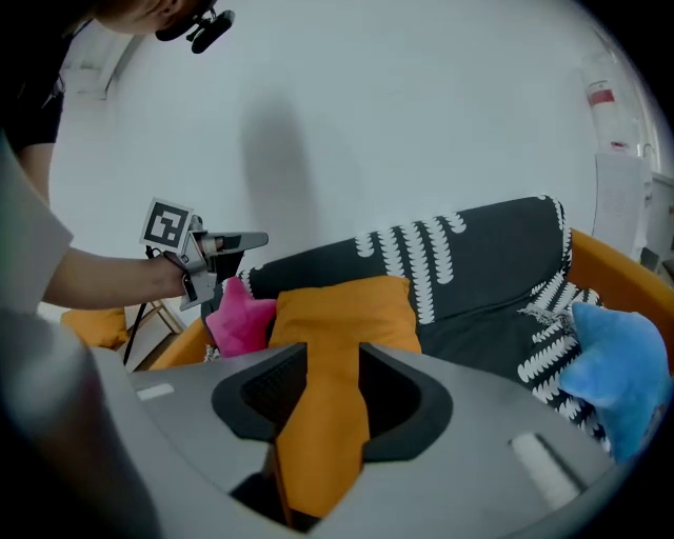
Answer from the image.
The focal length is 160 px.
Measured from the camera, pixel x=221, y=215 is 50.2 cm away.
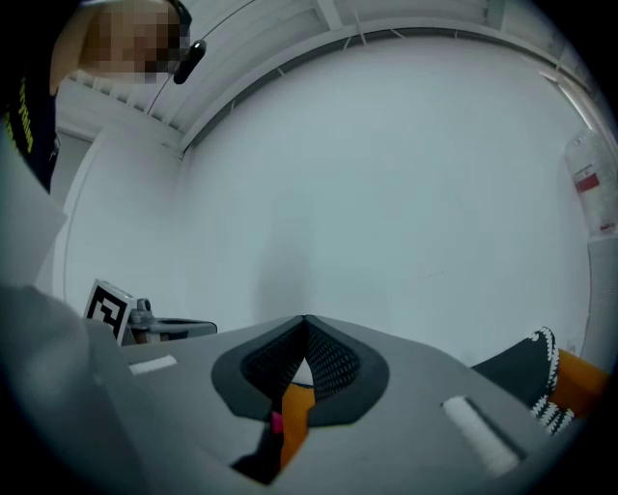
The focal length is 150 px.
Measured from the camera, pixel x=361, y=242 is 45.6 cm away.
